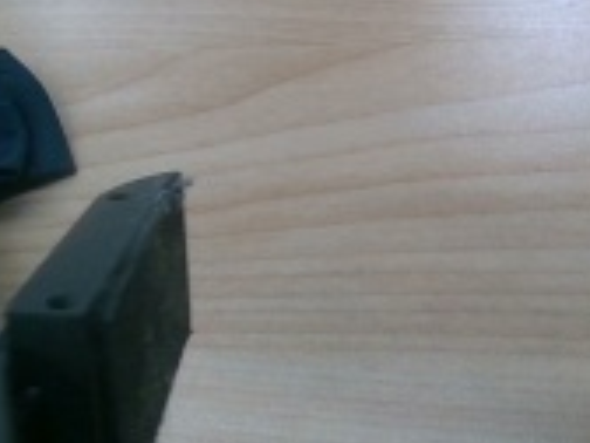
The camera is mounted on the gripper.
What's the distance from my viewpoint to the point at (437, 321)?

5.4 in

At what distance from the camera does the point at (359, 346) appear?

5.4 in

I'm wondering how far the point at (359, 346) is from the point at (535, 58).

3.3 in

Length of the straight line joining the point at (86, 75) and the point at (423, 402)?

5.0 in

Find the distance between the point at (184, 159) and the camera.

6.9 in

